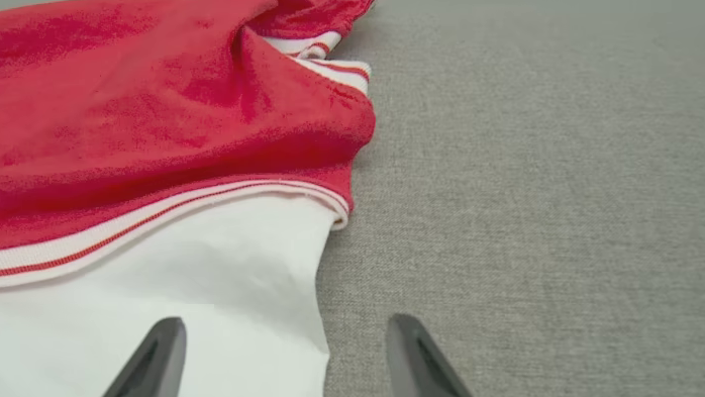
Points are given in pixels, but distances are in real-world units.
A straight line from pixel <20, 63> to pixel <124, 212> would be 6.0 in long.
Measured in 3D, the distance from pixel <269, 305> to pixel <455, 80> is 7.3 in.
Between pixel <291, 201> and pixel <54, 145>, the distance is 3.9 in.
